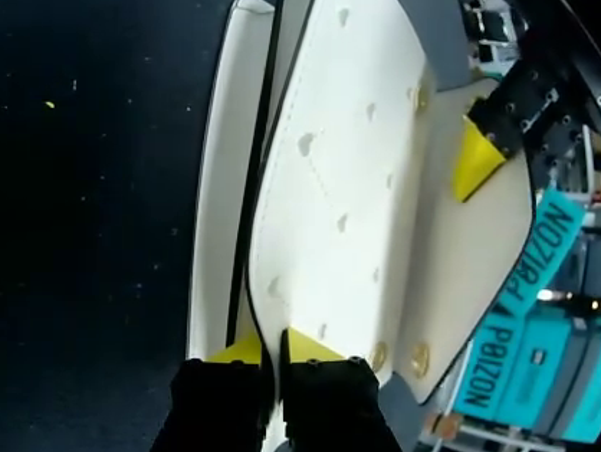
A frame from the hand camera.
Operator: Which is farther from the spot the photo was taken from, the spot at pixel (114, 186) or the spot at pixel (495, 2)?
A) the spot at pixel (495, 2)
B) the spot at pixel (114, 186)
Robot: A) the spot at pixel (495, 2)
Operator: closer to camera: the spot at pixel (253, 81) or the spot at pixel (406, 179)?
A) the spot at pixel (253, 81)
B) the spot at pixel (406, 179)
Robot: A) the spot at pixel (253, 81)
Operator: depth of the spot at pixel (262, 351)
A) 15.1 cm
B) 8.8 cm
C) 25.8 cm
D) 5.2 cm
Robot: B) 8.8 cm
Operator: please estimate depth for the spot at pixel (374, 278)
A) 7.3 cm
B) 1.8 cm
C) 14.8 cm
D) 3.7 cm
Robot: C) 14.8 cm
Operator: Tell me the distance from the viewpoint to the spot at pixel (424, 19).
A) 28.1 cm
B) 4.6 cm
C) 15.4 cm
D) 8.4 cm
Robot: A) 28.1 cm
Operator: distance from the spot at pixel (253, 81) to the spot at pixel (406, 179)?
A) 28.3 cm
B) 49.9 cm
C) 9.1 cm
D) 16.0 cm
Robot: C) 9.1 cm
Operator: How much distance lies between the spot at pixel (262, 351) and the spot at pixel (495, 2), point to point?
A) 141.7 cm
B) 590.0 cm
C) 366.8 cm
D) 228.0 cm
Robot: C) 366.8 cm
